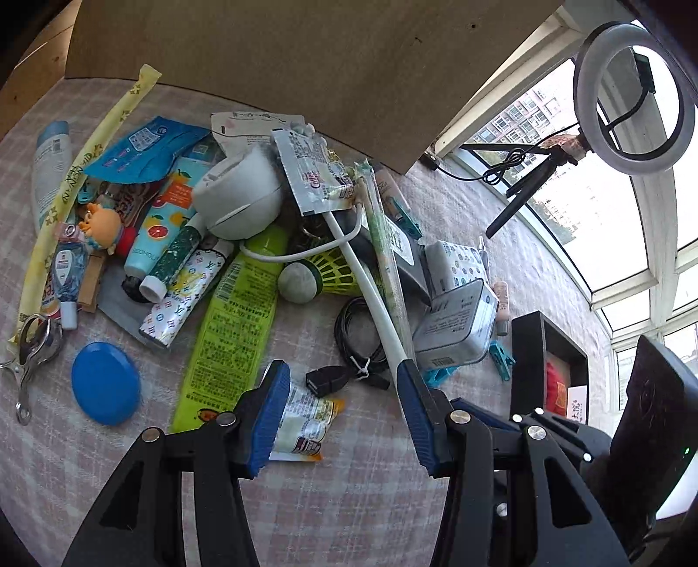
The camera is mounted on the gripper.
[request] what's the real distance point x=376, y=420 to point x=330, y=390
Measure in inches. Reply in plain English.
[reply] Measured in 3D, the distance from point x=376, y=420 to point x=330, y=390 is 2.1 inches.
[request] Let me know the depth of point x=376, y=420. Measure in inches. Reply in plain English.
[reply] Measured from the camera, point x=376, y=420 is 7.4 inches away.
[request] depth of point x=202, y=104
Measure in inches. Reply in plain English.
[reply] Point x=202, y=104 has a depth from the camera of 7.8 inches.
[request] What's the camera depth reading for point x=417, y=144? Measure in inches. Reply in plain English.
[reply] In camera coordinates, point x=417, y=144 has a depth of 10.2 inches.
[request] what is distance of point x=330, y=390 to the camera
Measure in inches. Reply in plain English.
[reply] The distance from the camera to point x=330, y=390 is 6.5 inches.
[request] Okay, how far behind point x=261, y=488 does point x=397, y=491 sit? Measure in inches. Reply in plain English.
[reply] Compared with point x=261, y=488, point x=397, y=491 is farther from the lens by 1.6 inches.
